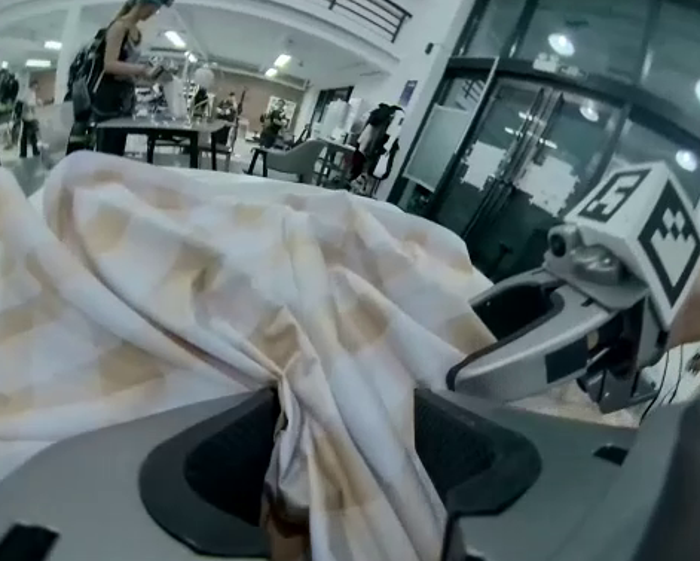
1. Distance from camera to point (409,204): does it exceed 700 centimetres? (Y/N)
N
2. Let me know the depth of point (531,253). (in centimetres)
145.4 centimetres
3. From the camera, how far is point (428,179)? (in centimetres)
328.4 centimetres
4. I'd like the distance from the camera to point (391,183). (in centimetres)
378.9 centimetres
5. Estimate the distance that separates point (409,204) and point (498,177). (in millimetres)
1675 millimetres
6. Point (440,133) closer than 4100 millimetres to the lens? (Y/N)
Y
